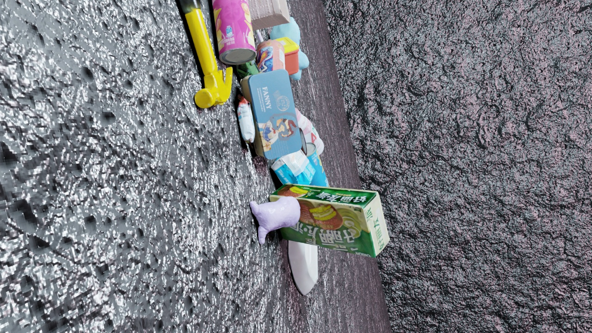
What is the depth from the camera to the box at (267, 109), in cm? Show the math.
Opposite edges: (261, 72), (278, 158)
Physical span across the line of sight ≈ 17.4 cm
Span in the image = √((278 - 261)² + (158 - 72)²) = 88 px
Focal length ≈ 420 px
Depth = focal length · physical span / span in the image = 420 · 17.4 / 88 = 83.0 cm
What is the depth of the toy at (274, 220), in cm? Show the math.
Opposite edges: (253, 214), (299, 203)
Physical span across the line of sight ≈ 9.0 cm
Span in the image = √((299 - 253)² + (214 - 203)²) = 47 px
Depth = focal length · physical span / span in the image = 420 · 9.0 / 47 = 80.4 cm
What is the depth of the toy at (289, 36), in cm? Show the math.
Opposite edges: (273, 26), (300, 78)
Physical span across the line of sight ≈ 16.4 cm
Span in the image = √((300 - 273)² + (78 - 26)²) = 59 px
Depth = focal length · physical span / span in the image = 420 · 16.4 / 59 = 116.7 cm
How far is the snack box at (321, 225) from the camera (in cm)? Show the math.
Opposite edges: (270, 201), (383, 211)
Physical span across the line of sight ≈ 22.9 cm
Span in the image = √((383 - 270)² + (211 - 201)²) = 113 px
Depth = focal length · physical span / span in the image = 420 · 22.9 / 113 = 85.1 cm
